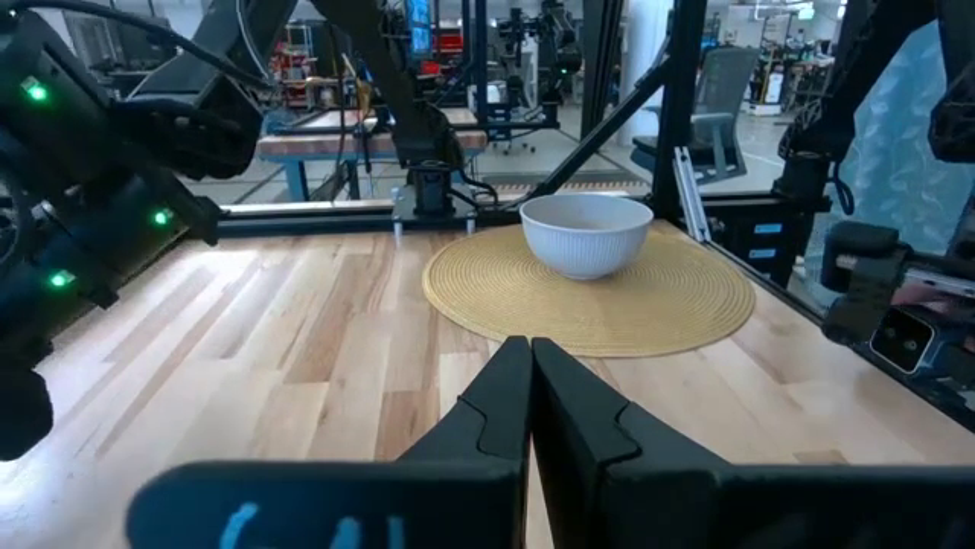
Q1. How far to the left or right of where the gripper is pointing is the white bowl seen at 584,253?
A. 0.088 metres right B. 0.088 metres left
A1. A

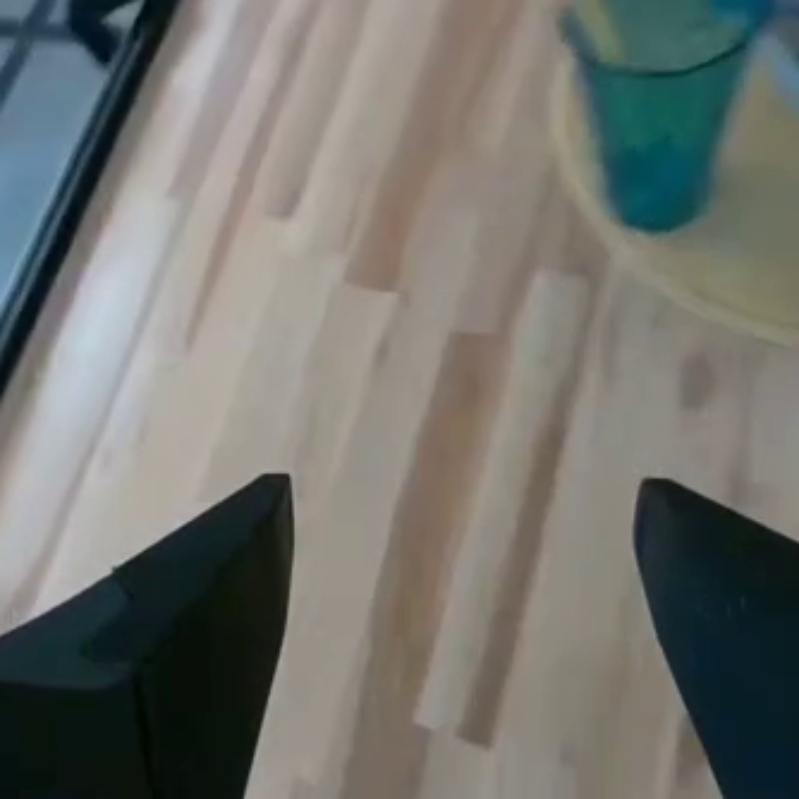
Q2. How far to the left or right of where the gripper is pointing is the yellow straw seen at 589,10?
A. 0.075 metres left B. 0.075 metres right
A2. B

